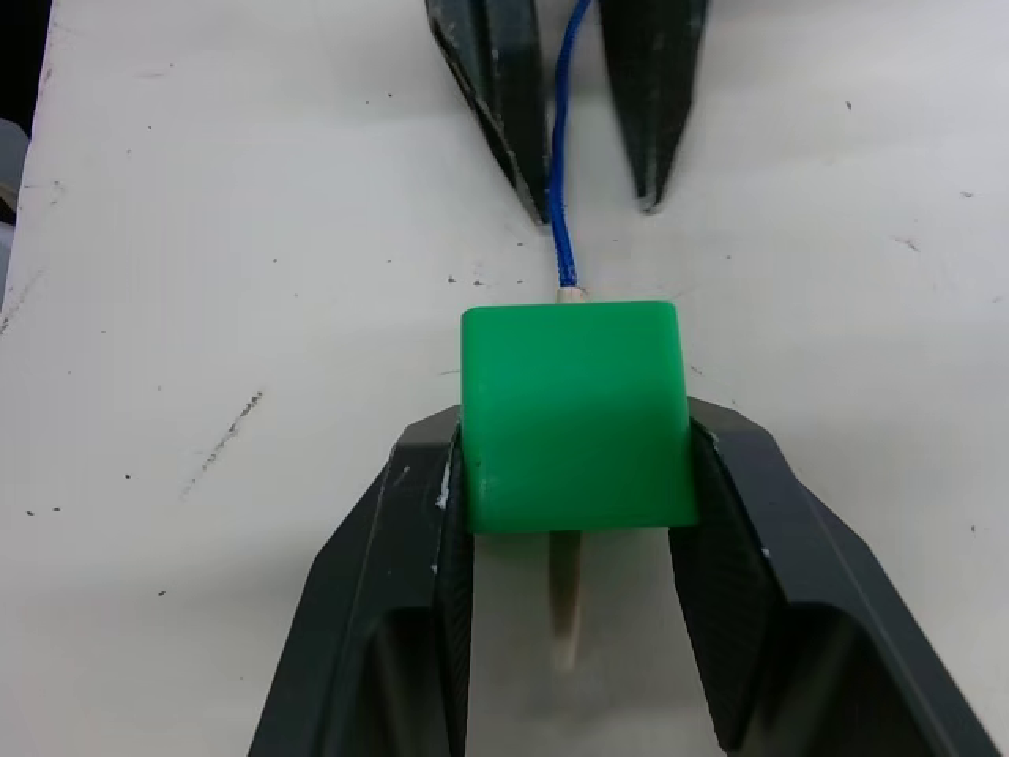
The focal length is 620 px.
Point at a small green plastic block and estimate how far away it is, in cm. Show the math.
Pixel: (576, 417)
Opposite edges: (463, 421), (688, 412)
Span in the image = sqrt((688 - 463)**2 + (421 - 412)**2) = 225 px
Physical span ~ 2.9 cm
Distance from the camera = focal length * physical span / span in the image = 620 * 2.9 / 225 = 8.0 cm
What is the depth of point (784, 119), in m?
0.130
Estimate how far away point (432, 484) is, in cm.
6.9
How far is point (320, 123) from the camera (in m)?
0.131
